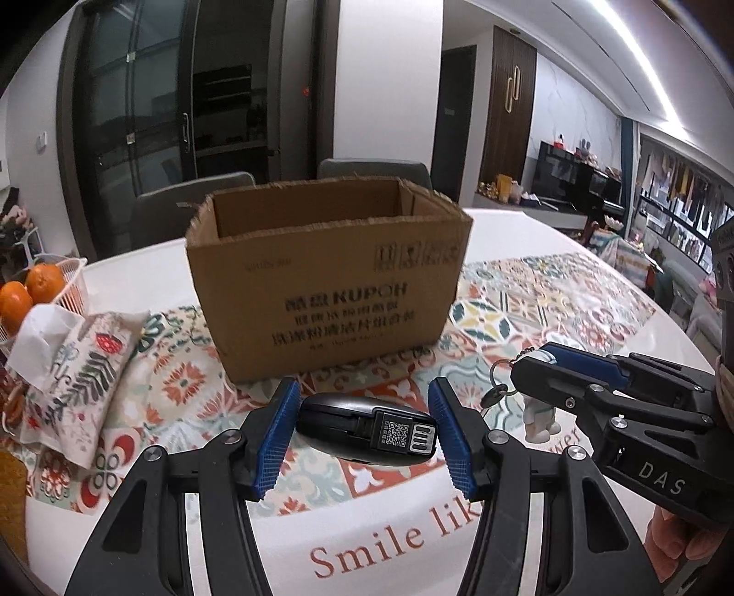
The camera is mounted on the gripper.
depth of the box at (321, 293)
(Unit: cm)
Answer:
It's roughly 21.6 cm from the lens.
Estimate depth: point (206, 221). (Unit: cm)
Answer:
That's 21.9 cm.
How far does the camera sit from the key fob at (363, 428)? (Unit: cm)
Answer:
Roughly 9.1 cm.
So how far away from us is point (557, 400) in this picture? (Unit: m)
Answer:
0.100 m.
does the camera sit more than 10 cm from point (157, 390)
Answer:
yes
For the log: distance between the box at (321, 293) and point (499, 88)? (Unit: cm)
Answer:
I get 302.7 cm.
